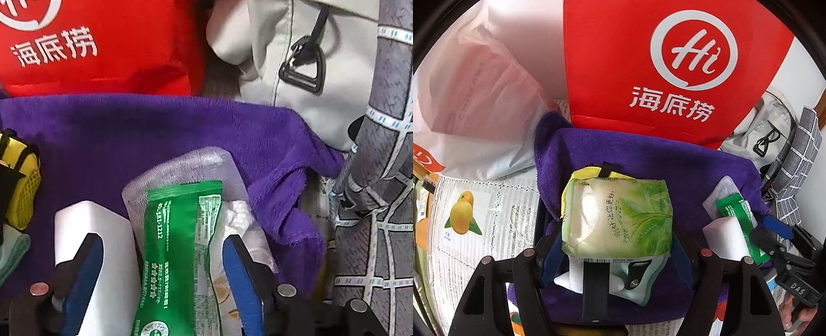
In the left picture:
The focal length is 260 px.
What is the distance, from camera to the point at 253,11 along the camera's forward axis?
0.16m

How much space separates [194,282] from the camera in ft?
0.42

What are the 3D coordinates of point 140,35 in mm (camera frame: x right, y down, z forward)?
(-44, -95, 162)

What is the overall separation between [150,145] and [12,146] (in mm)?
139

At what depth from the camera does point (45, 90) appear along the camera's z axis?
0.710ft

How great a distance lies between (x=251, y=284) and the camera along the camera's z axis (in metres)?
0.08

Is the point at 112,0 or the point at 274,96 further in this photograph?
the point at 274,96

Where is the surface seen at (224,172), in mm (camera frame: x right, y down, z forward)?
(13, 3, 192)

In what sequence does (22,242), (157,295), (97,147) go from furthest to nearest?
(97,147), (22,242), (157,295)

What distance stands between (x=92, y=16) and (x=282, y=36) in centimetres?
13.5

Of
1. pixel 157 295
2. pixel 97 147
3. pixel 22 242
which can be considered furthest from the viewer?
pixel 97 147

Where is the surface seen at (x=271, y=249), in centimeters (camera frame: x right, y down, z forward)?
(4.2, 5.0, 15.4)

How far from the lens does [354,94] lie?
156 mm

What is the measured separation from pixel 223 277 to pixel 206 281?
1.1cm

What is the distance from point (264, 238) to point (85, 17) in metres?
0.20

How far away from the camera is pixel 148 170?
202mm

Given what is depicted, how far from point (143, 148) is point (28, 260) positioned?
13.7cm

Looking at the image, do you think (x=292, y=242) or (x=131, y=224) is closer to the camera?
(x=292, y=242)

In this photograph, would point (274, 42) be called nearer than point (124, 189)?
Yes

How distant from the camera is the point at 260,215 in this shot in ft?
0.54

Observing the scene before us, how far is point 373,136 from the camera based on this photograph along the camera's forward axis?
4.57 inches

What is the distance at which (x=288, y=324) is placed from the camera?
62 millimetres

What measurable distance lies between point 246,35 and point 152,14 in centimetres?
7.2
